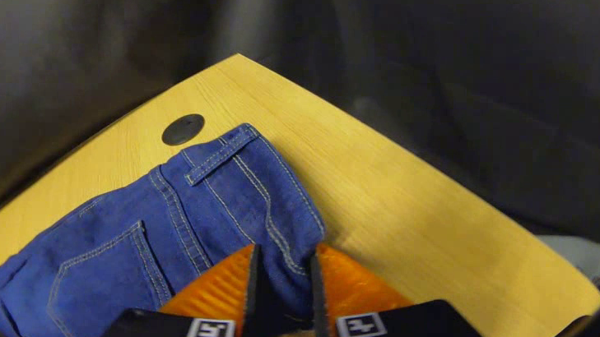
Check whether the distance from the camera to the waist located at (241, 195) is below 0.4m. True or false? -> true
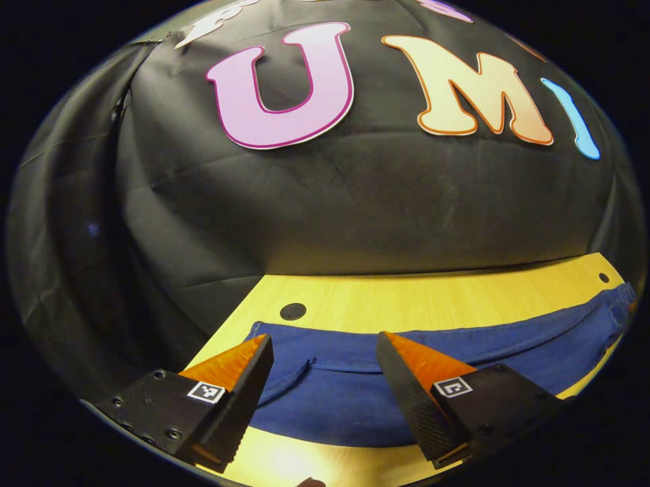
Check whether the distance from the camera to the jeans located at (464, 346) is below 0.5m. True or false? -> true
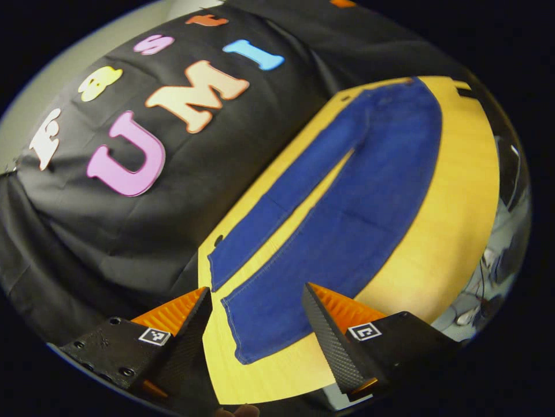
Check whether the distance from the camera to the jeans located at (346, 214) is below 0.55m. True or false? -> true
